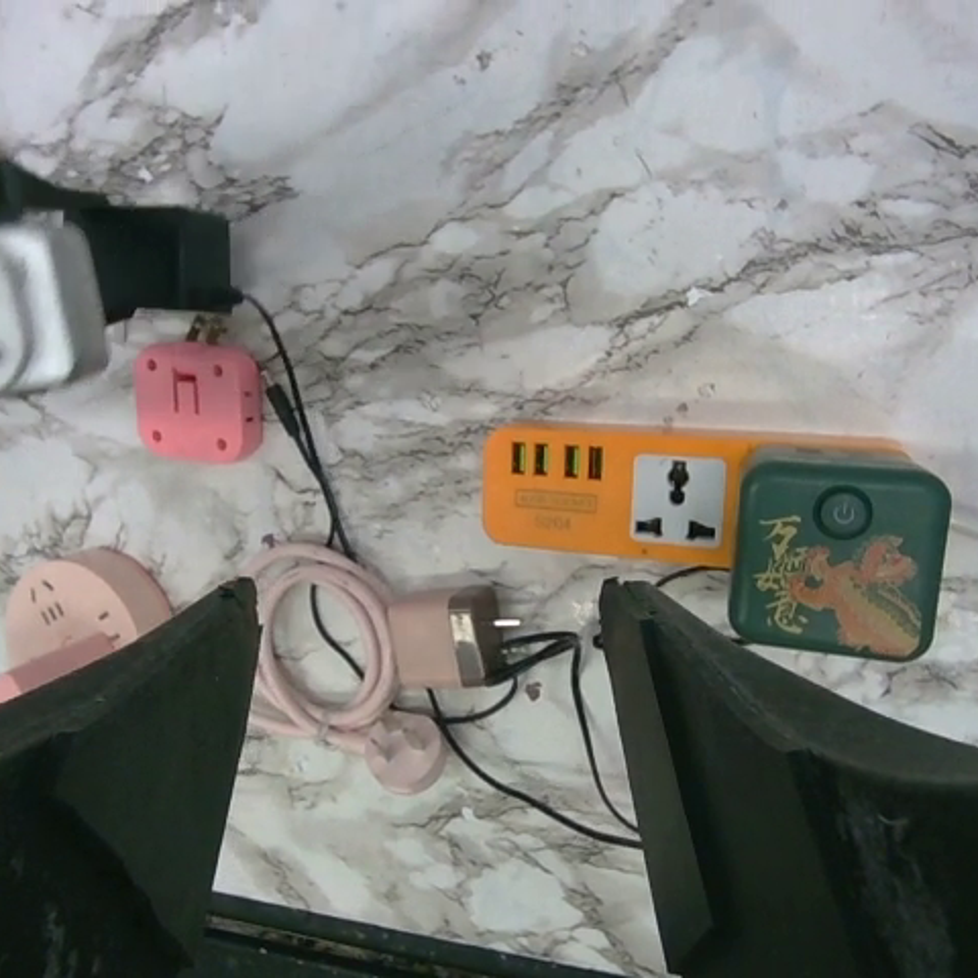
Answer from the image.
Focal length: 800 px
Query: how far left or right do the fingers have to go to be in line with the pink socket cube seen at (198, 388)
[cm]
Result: My estimate is 12.4 cm to the left.
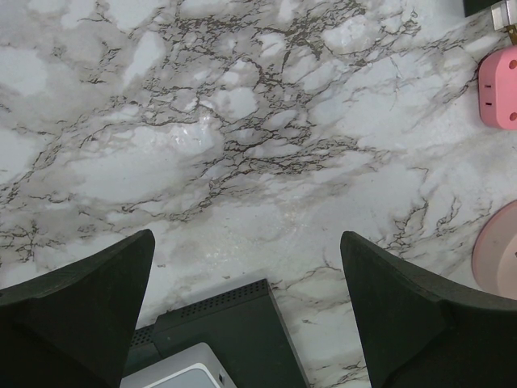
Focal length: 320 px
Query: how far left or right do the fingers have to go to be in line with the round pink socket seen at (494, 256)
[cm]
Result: My estimate is 18.9 cm to the right.
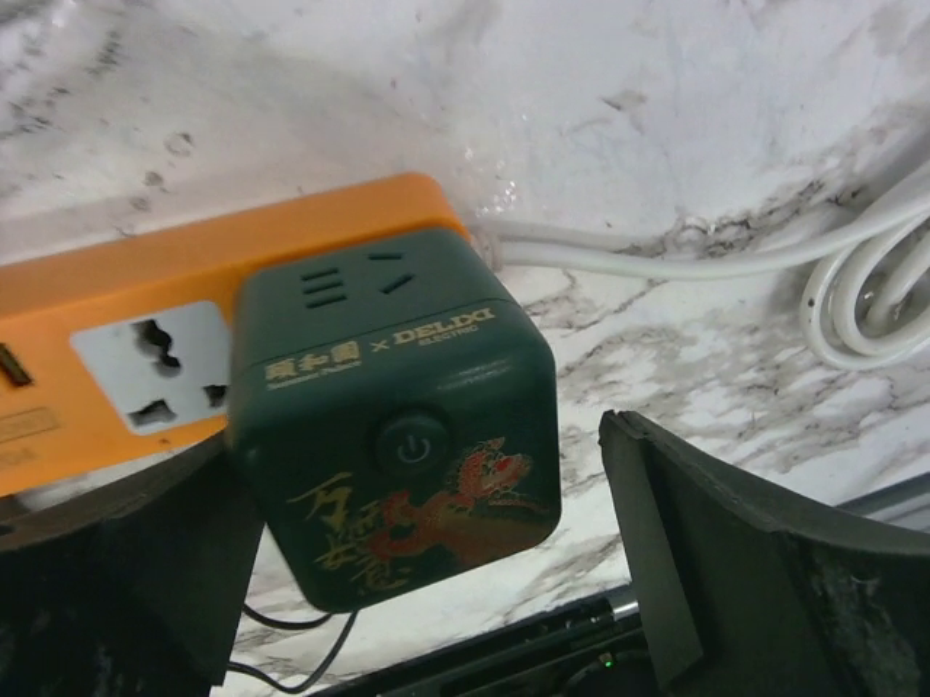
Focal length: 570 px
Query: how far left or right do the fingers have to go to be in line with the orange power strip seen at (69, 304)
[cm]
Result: My estimate is 8.4 cm to the left.
